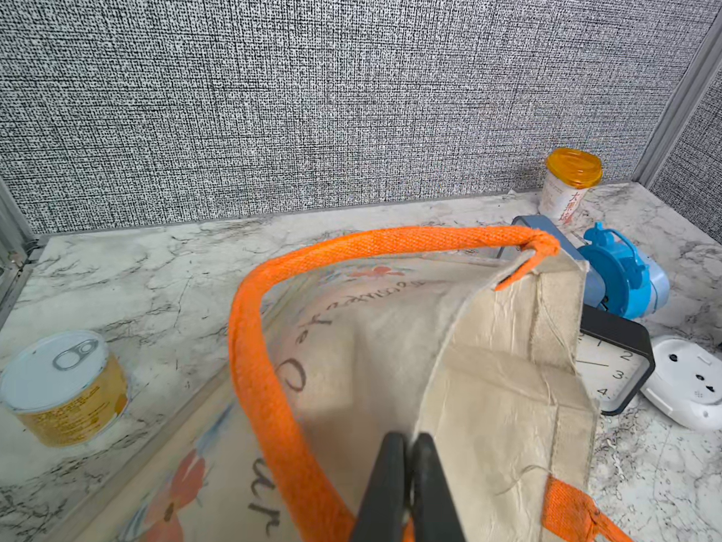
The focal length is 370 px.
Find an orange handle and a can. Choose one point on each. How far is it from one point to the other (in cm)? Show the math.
Orange handle: at (320, 514), depth ≈ 8.7 cm
Can: at (61, 387), depth ≈ 30.7 cm
Difference across the image ≈ 26.7 cm
Depth difference = 30.7 - 8.7 = 22.0 cm
Distance = sqrt(difference across the image^2 + depth difference^2) = sqrt(26.7^2 + 22.0^2) = 34.6 cm
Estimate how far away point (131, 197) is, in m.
0.542
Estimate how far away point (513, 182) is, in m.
0.781
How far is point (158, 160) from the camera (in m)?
0.528
